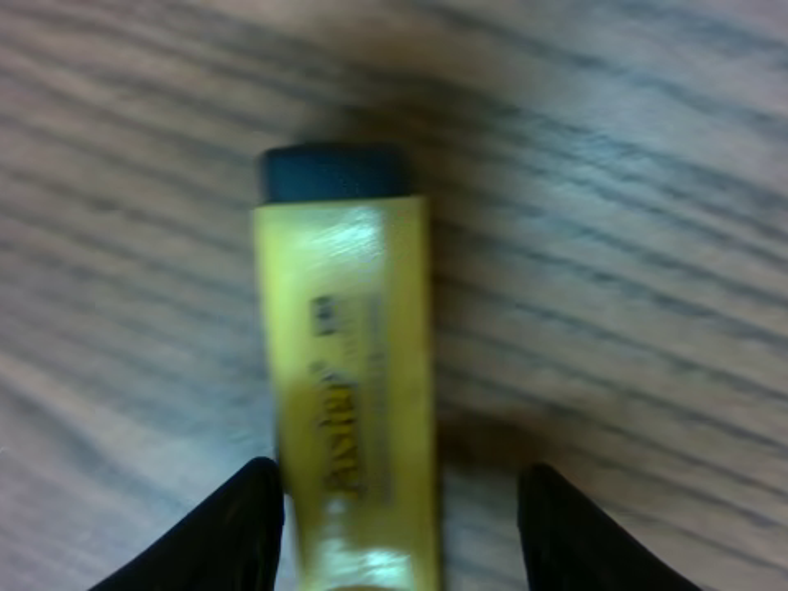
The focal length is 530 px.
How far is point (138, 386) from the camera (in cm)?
9.9
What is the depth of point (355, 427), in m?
0.08
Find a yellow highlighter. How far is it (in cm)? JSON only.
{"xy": [339, 219], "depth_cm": 7.6}
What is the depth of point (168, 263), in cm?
9.4
